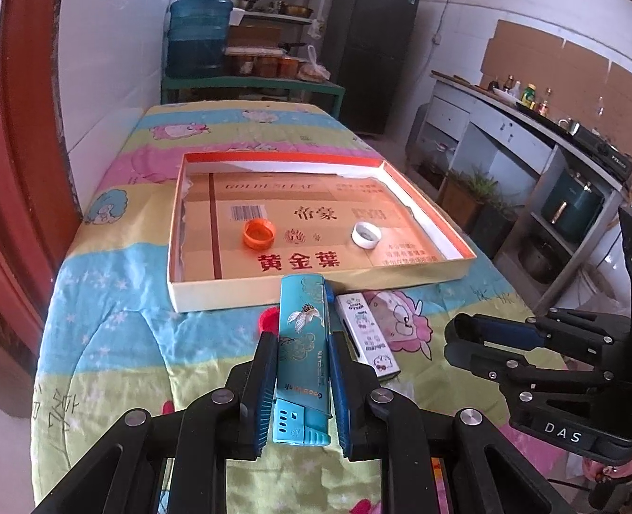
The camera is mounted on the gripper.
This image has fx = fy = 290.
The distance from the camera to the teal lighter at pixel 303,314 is 12.8 cm.
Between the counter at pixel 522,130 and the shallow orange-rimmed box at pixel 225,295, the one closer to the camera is the shallow orange-rimmed box.
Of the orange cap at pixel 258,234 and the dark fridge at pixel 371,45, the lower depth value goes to the orange cap.
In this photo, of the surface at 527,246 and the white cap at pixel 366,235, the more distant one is the surface at 527,246.
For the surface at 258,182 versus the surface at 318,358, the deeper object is the surface at 258,182.
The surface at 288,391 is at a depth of 10.7 cm.
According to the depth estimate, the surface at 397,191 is 41.2 cm from the camera.
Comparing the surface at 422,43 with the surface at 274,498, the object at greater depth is the surface at 422,43.
